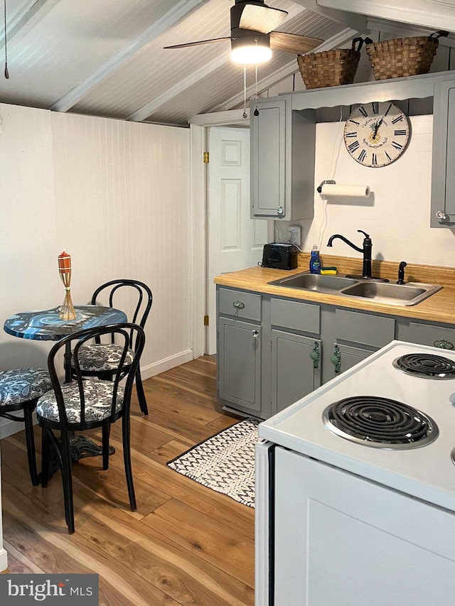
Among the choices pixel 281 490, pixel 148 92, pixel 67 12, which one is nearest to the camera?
pixel 281 490

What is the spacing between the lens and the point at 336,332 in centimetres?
323

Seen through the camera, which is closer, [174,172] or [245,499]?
[245,499]

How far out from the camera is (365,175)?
3721 millimetres

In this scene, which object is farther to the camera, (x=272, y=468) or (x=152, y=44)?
(x=152, y=44)

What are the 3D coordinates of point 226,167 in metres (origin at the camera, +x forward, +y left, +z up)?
(4.76, 0.01, 1.13)

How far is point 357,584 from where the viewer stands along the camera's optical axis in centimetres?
128

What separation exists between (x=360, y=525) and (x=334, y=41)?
135 inches

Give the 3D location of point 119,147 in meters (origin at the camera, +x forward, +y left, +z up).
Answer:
(4.03, 0.76, 1.10)

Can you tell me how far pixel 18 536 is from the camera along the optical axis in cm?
257

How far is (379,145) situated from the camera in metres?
3.61

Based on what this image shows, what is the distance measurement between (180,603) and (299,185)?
2600 mm

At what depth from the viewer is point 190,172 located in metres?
4.64

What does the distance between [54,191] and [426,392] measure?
2.77 meters

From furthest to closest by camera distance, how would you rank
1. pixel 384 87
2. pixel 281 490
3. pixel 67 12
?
1. pixel 384 87
2. pixel 67 12
3. pixel 281 490

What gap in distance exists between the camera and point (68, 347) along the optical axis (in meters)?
3.26

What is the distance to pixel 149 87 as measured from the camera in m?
3.81

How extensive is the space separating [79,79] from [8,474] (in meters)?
2.30

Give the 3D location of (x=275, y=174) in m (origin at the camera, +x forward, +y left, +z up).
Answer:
(3.73, -0.31, 0.84)

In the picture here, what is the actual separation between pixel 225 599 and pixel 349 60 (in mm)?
2984

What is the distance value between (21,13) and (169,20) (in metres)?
0.73

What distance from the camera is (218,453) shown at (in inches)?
131

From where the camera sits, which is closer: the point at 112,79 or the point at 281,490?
the point at 281,490
